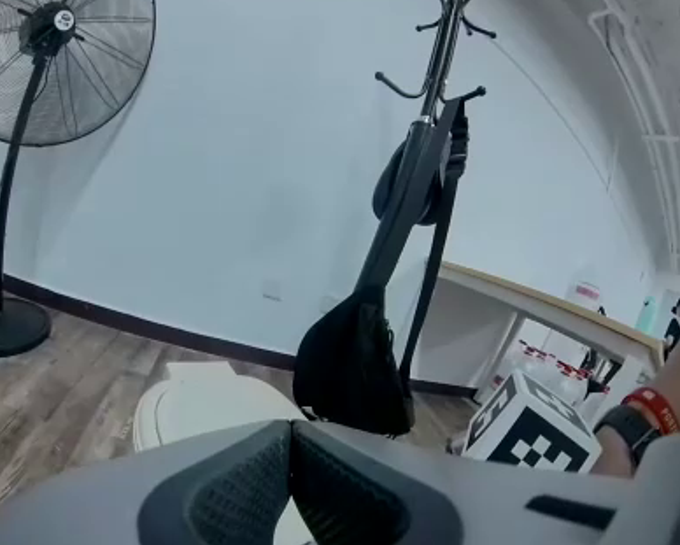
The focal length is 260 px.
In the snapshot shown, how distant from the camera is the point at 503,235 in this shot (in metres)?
1.600

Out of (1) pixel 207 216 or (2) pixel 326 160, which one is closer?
(1) pixel 207 216

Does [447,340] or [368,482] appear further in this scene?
[447,340]

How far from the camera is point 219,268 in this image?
3.351 feet

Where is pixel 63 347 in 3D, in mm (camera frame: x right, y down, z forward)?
(-969, 261, 614)

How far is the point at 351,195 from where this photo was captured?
1173 mm

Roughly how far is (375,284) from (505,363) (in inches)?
73.56

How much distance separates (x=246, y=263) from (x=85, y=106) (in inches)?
33.18

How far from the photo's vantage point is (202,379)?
31.0 centimetres

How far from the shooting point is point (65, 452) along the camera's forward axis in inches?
13.09

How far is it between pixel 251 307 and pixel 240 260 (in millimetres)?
216

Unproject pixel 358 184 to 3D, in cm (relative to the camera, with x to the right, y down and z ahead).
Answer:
(8.8, -39.0, 117.5)

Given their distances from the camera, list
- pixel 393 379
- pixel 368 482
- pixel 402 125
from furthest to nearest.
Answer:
pixel 402 125
pixel 393 379
pixel 368 482

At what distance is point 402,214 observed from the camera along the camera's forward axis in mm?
543

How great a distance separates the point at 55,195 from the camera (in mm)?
690

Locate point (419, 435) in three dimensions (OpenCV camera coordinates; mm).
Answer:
(420, 794, 1186)

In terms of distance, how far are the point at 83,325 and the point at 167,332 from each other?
376 millimetres

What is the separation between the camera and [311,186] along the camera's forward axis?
109.8 cm

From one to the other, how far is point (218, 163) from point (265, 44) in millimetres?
565

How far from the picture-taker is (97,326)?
822 millimetres

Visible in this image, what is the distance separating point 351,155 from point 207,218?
67.0 cm

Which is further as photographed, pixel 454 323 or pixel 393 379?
pixel 454 323

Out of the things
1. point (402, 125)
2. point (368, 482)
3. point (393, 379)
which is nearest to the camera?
point (368, 482)
